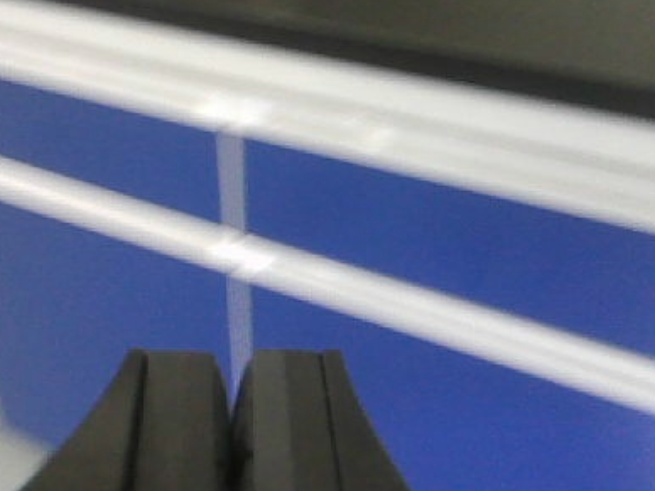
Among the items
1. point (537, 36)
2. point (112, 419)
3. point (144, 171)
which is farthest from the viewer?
point (144, 171)

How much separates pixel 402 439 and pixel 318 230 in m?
0.23

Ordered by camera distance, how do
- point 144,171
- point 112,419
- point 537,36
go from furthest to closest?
point 144,171
point 537,36
point 112,419

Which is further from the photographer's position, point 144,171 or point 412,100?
point 144,171

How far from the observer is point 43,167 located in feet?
2.65

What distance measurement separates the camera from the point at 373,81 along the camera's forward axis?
1.837 feet

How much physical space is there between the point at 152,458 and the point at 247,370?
0.02 meters

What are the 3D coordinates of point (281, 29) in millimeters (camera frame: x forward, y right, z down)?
(559, -31, -147)

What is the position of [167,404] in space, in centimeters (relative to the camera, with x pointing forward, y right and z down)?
(10.3, -2.0, 2.0)

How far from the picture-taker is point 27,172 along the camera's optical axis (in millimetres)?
823

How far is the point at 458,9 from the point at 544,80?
87mm

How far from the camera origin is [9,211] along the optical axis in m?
0.87

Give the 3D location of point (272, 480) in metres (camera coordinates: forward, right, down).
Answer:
(0.090, -0.006, 0.025)

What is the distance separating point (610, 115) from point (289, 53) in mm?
208

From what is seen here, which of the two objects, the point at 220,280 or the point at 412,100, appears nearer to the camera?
the point at 412,100

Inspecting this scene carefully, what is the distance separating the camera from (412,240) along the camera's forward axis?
2.113 feet

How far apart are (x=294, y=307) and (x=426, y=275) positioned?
5.40 inches

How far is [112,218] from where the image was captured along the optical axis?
804 mm

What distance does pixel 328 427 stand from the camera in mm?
100

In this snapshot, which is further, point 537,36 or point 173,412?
point 537,36

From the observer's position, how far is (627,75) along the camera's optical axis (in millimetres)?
490

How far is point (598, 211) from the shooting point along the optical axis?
561mm
